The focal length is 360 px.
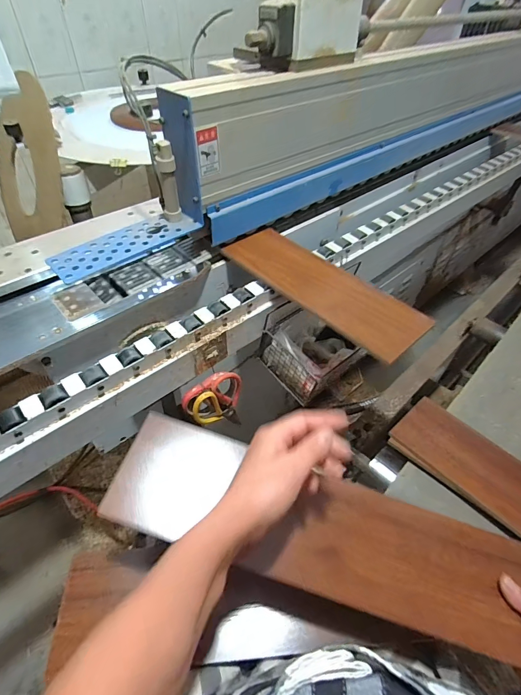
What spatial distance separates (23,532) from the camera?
3.884ft

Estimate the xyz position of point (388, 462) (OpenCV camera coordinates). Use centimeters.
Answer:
(22.7, 20.4, 63.6)

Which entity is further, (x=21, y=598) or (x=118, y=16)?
(x=118, y=16)

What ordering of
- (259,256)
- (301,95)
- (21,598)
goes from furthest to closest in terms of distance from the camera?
(21,598)
(301,95)
(259,256)

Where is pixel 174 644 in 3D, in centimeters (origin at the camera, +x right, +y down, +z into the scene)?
(-6.3, 21.8, 26.3)

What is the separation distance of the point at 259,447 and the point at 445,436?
0.462m

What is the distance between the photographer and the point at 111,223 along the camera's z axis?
0.667m

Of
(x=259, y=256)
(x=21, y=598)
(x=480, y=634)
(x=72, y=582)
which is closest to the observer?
(x=480, y=634)

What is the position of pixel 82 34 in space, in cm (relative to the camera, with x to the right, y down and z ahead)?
(-87.5, -153.9, 175.9)

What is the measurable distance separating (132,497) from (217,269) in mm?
410

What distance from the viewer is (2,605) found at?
1101mm

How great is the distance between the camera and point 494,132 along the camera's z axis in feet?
4.056

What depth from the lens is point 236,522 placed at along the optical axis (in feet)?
0.914

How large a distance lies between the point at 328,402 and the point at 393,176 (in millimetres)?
909

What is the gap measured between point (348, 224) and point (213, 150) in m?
0.421

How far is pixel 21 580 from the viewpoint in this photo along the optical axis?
3.756ft

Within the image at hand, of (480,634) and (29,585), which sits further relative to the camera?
(29,585)

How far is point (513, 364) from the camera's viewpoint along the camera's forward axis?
776mm

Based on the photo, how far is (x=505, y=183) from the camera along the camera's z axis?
1.338 meters

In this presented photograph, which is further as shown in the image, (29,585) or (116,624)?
(29,585)

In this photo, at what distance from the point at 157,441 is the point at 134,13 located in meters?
2.420

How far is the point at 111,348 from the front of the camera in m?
0.593

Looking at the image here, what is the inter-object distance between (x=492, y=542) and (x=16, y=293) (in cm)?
73.4
